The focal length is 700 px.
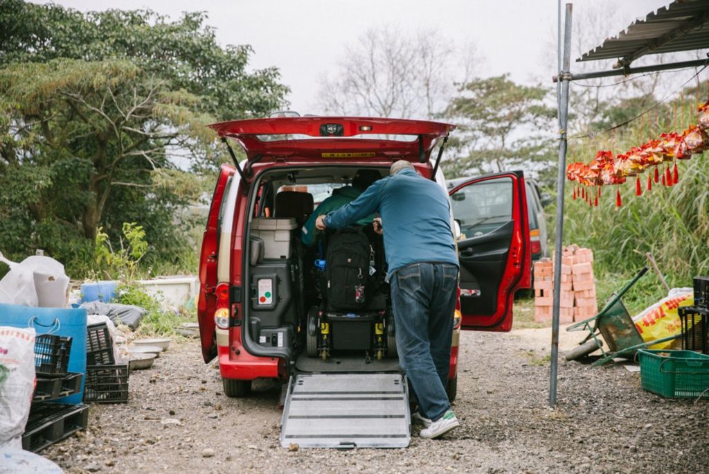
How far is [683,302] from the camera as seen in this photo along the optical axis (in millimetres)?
6473

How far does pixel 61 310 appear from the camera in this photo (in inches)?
190

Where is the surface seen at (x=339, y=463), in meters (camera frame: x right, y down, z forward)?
(-0.09, 1.31, 4.05)

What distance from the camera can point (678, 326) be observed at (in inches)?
254

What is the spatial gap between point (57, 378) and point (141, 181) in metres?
13.1

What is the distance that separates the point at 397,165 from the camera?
4.89 meters

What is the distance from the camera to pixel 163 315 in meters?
9.07

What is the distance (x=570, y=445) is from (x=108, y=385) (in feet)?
11.2

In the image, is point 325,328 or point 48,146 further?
point 48,146

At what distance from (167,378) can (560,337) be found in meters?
4.58

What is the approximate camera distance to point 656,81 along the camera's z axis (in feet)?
79.4

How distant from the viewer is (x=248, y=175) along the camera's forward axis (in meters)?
5.15

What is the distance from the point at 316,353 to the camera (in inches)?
211

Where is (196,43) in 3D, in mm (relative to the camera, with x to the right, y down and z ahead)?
(-3968, -4854, 17562)

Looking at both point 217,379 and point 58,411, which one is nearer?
point 58,411

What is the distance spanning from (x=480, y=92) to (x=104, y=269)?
18558 mm

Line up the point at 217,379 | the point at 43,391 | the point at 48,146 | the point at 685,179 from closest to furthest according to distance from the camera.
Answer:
the point at 43,391 → the point at 217,379 → the point at 685,179 → the point at 48,146

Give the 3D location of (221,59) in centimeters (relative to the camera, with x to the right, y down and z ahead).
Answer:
(-339, -452, 1791)

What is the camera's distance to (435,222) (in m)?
4.71

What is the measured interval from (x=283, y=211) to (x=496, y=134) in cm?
2220

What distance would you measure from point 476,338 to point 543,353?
59.8 inches

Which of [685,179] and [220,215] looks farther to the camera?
[685,179]

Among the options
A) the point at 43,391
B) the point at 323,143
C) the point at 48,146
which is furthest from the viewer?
the point at 48,146
